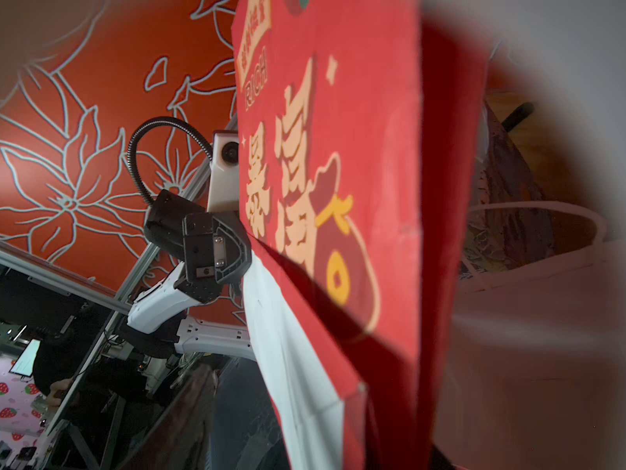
point (x=44, y=268) depth (from camera) (cm): 60
depth of point (x=184, y=347) (cm): 54
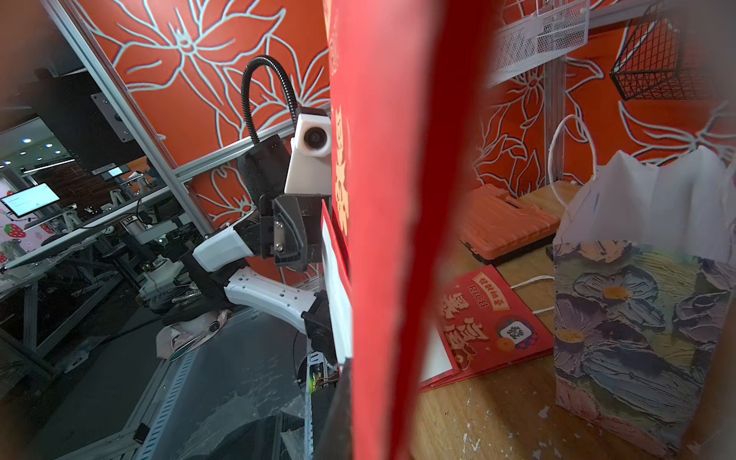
the floral bag at (x=636, y=318) depth (from camera) (cm): 24
depth of point (x=540, y=19) (cm): 54
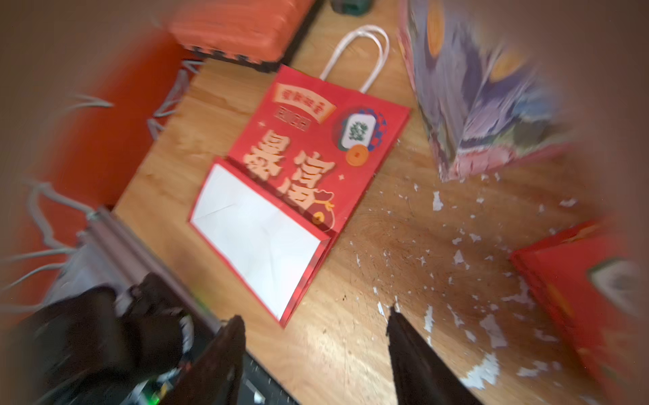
the bag at (x=298, y=168) depth (from camera) (cm): 30
depth of point (x=304, y=126) (cm): 32
